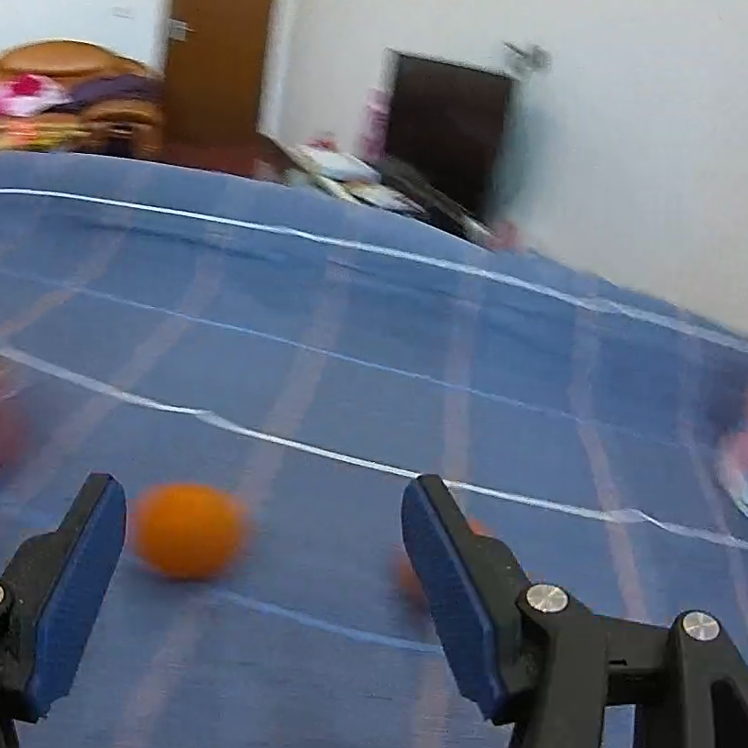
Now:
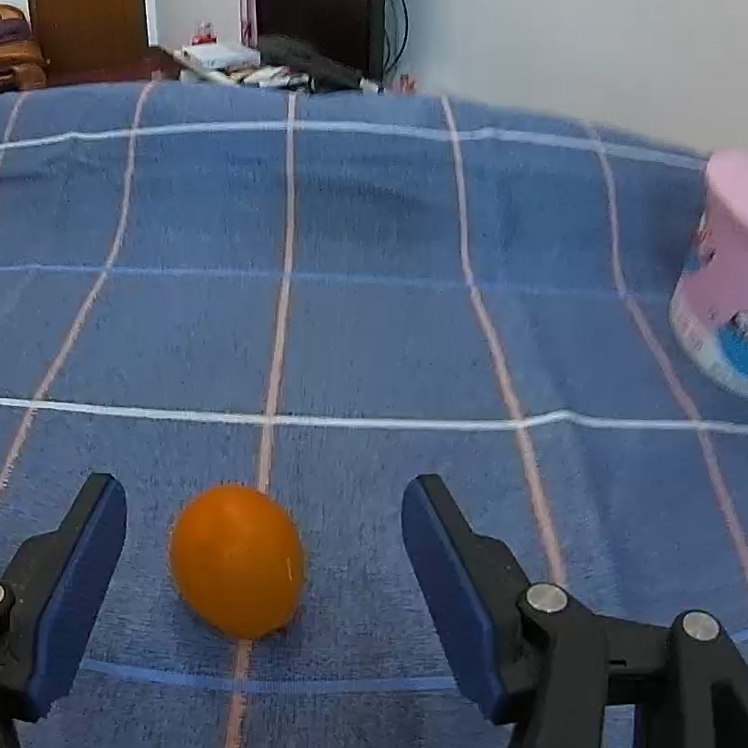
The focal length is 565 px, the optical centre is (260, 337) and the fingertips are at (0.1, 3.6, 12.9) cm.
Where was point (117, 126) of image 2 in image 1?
[333, 234]
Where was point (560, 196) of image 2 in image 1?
[652, 363]
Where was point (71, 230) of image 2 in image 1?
[279, 309]
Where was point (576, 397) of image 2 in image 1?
[648, 506]
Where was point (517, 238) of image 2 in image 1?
[615, 390]
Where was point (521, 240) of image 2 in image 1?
[618, 392]
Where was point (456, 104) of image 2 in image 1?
[585, 275]
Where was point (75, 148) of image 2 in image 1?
[294, 243]
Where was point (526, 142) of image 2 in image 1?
[634, 317]
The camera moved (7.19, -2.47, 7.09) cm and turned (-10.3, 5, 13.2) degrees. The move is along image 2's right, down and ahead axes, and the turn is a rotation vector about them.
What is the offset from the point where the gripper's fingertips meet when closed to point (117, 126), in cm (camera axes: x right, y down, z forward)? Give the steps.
Match in image 1: (333, 234)
Lens distortion: too large to triangulate
Depth by eye ≈ 30.0 cm
Right of the camera ≈ -8.2 cm
Down from the camera ≈ -12.1 cm
From the fingertips = (right, down, depth) - fingertips = (-8.2, -12.1, 30.0) - (0.1, 3.6, 12.9) = (-8.3, -15.7, 17.1) cm
Would the fingertips close on that exact spot? no
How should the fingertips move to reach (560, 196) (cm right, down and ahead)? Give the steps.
Match in image 1: (652, 363)
Lens distortion: too large to triangulate
Depth by eye ≈ 26.2 cm
Right of the camera ≈ 15.9 cm
Down from the camera ≈ -7.5 cm
From the fingertips = (right, down, depth) - fingertips = (15.9, -7.5, 26.2) - (0.1, 3.6, 12.9) = (15.8, -11.1, 13.3) cm
Would the fingertips close on that exact spot? no
